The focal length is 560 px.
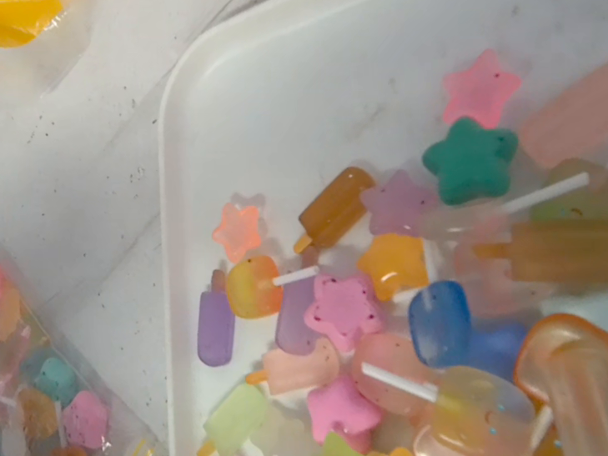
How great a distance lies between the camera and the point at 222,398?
0.22 m

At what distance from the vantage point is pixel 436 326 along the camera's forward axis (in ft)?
0.56

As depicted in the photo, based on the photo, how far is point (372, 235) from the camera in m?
0.19

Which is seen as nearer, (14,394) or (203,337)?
(203,337)

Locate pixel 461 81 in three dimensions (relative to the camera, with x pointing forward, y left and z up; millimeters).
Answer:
(187, -44, 41)

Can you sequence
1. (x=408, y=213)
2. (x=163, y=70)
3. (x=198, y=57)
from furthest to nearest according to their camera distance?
1. (x=163, y=70)
2. (x=198, y=57)
3. (x=408, y=213)

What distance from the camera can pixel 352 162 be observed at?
20.4cm

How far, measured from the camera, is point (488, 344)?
16.5cm

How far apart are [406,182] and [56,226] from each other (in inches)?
7.30

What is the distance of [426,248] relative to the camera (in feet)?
0.60

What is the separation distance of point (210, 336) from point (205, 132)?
7.9 cm

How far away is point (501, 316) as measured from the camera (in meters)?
0.17

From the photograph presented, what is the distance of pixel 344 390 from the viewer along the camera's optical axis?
0.616ft

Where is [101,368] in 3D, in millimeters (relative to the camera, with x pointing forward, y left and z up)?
(257, 98, -64)

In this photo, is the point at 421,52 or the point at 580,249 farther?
the point at 421,52

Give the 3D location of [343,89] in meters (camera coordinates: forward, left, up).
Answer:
(0.208, -0.011, 0.045)

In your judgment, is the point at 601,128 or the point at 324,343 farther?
the point at 324,343

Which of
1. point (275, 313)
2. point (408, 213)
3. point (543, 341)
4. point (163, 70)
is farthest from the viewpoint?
point (163, 70)

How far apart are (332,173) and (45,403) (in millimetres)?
169

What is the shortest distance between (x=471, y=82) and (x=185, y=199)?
0.11 meters

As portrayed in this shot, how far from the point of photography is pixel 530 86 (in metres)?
0.18

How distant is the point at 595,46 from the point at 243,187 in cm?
11.3

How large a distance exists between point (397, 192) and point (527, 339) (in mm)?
54
